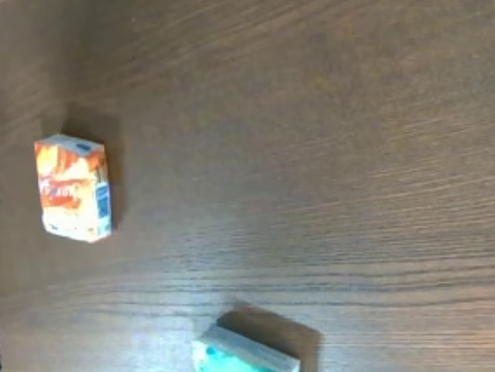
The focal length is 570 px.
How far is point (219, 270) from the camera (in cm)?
39.9
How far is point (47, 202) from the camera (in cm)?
43.3
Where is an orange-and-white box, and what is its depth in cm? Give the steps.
Pixel: (72, 167)
Edges: (68, 137), (79, 239)
Apparent size = sqrt((79 - 68)**2 + (239 - 137)**2) = 103 px
True size ~ 7.7 cm
Depth = focal length * true size / apparent size = 570 * 7.7 / 103 = 42.6 cm
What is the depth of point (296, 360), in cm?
38.1
